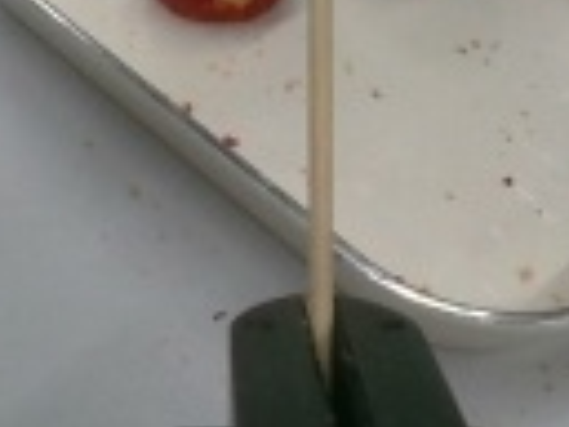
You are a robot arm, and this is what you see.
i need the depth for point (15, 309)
14.8 cm

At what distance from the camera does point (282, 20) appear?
19.4 cm

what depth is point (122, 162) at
17.0 cm

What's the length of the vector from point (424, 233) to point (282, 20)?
5.6 cm

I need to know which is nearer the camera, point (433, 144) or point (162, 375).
point (162, 375)

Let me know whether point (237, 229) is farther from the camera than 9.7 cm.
yes

